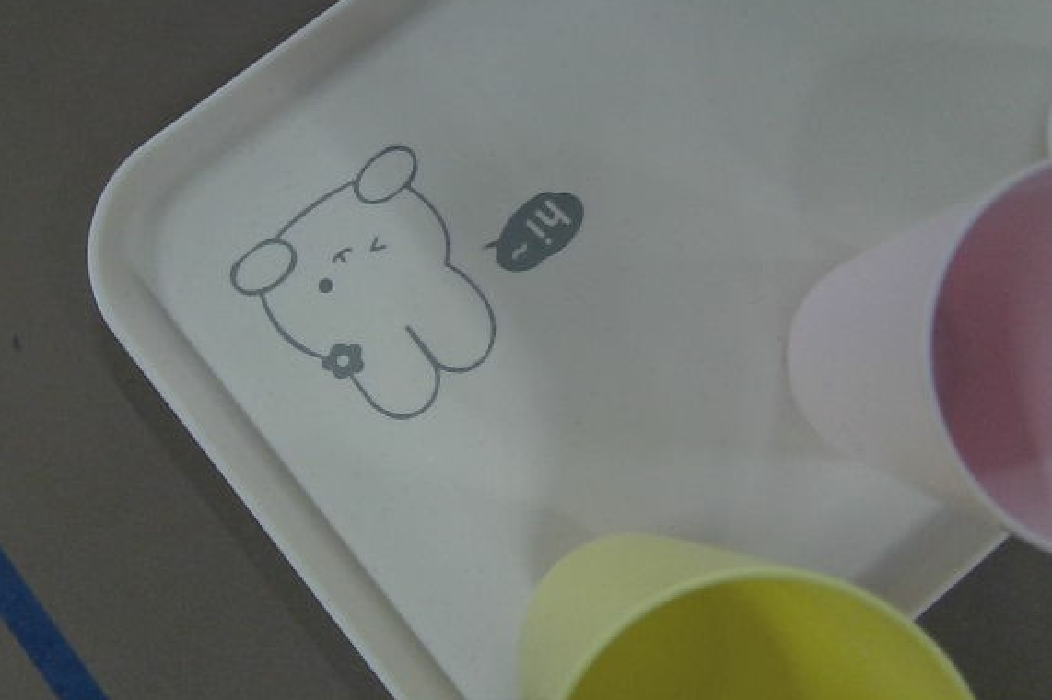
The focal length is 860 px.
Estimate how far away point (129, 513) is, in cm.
22.5
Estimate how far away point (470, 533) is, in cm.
22.9
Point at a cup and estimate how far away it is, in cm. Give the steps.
Position in the image: (769, 662)
Opposite edges: (522, 632), (922, 632)
Size in the image = 922 - 522 = 400 px
Physical size ≈ 9.1 cm
Depth = focal length · physical size / size in the image = 860 · 9.1 / 400 = 19.6 cm
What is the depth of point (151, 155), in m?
0.22
